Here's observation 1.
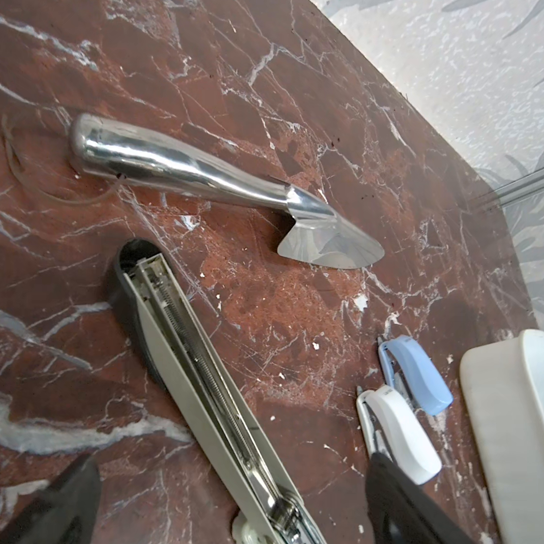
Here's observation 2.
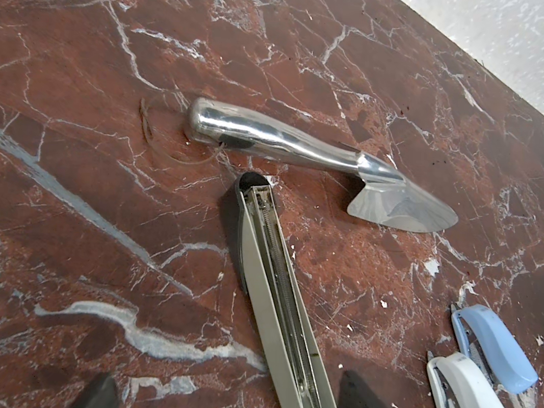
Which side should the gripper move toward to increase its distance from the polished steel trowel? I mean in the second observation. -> left
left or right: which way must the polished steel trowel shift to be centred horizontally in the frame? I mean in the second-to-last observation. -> right
